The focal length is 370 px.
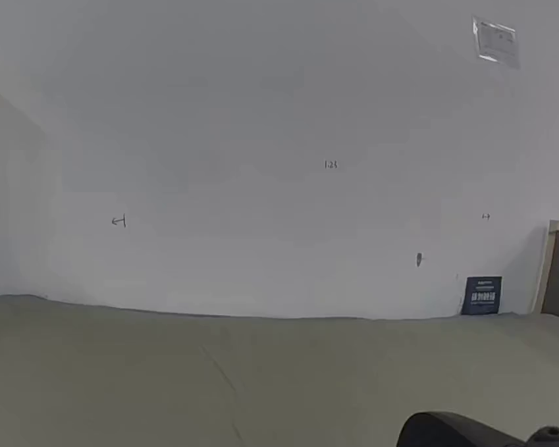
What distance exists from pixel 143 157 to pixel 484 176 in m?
1.162

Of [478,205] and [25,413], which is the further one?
[478,205]

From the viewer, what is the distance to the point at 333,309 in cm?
121.1

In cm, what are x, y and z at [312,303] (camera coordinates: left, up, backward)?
(-11.2, -25.7, -119.8)

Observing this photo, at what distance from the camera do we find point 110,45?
39.92 inches

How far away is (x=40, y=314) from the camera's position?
2.996 feet

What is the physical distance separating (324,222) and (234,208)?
0.926 ft

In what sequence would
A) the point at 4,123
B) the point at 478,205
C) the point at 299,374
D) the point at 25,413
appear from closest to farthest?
the point at 25,413 → the point at 299,374 → the point at 4,123 → the point at 478,205

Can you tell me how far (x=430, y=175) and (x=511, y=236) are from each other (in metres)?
0.438

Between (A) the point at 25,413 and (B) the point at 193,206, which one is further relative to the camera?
(B) the point at 193,206

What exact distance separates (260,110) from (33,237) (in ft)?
2.804

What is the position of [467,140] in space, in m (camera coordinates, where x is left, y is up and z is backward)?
(-0.666, 0.284, -1.210)

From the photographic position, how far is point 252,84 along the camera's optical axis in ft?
3.579

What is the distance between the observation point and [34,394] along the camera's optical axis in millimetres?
543

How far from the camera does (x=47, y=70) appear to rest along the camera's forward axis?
993 millimetres

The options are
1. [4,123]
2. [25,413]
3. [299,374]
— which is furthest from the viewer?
[4,123]

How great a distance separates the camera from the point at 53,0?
961mm

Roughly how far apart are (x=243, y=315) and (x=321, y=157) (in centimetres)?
55.3

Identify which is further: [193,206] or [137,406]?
[193,206]

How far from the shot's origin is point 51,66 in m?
0.993

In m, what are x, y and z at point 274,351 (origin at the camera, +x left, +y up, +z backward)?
(0.005, -0.315, -0.892)

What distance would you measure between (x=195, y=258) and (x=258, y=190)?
0.286 metres

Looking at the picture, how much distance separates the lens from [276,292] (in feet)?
3.861
